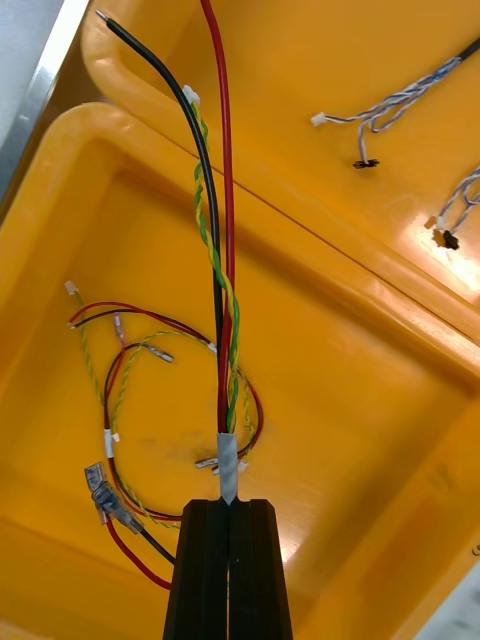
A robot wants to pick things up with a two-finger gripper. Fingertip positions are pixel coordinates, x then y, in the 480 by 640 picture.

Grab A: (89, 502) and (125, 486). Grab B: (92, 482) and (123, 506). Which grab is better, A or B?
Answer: A

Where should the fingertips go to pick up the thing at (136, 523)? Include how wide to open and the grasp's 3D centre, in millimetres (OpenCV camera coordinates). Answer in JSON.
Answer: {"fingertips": [[100, 544], [155, 514]], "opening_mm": 49, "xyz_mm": [-78, 159, 296]}

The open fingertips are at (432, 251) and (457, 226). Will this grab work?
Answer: Yes

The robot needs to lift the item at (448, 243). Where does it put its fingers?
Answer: [[430, 254], [462, 225]]

